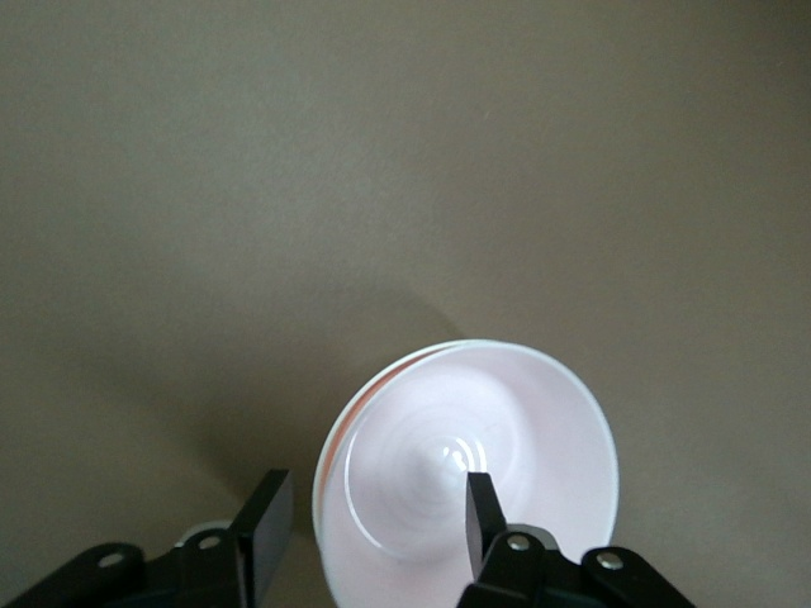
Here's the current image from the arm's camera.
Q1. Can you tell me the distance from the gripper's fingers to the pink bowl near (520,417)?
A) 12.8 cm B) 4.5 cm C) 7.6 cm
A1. C

